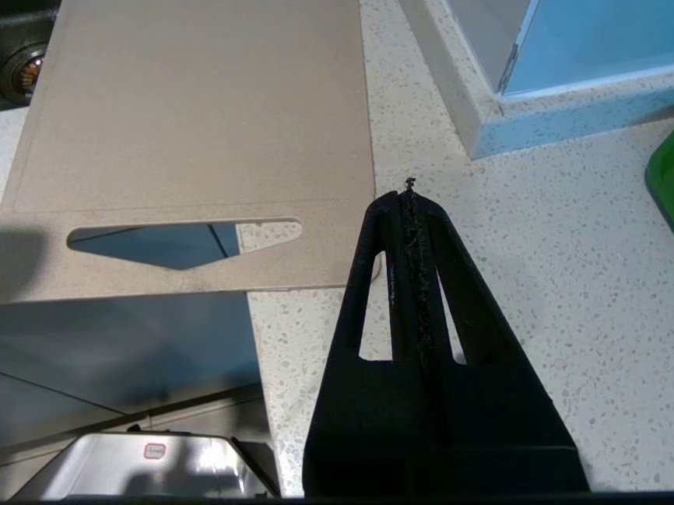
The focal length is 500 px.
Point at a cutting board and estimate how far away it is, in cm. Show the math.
Pixel: (197, 124)
Edge pixels: (24, 125), (366, 108)
Span in the image = sqrt((366 - 24)^2 + (125 - 108)^2) = 342 px
Real span: about 25.0 cm
Depth = focal length * real span / span in the image = 500 * 25.0 / 342 = 36.5 cm
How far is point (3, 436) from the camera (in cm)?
88.9
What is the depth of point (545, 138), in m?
0.361
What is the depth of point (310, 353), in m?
0.295
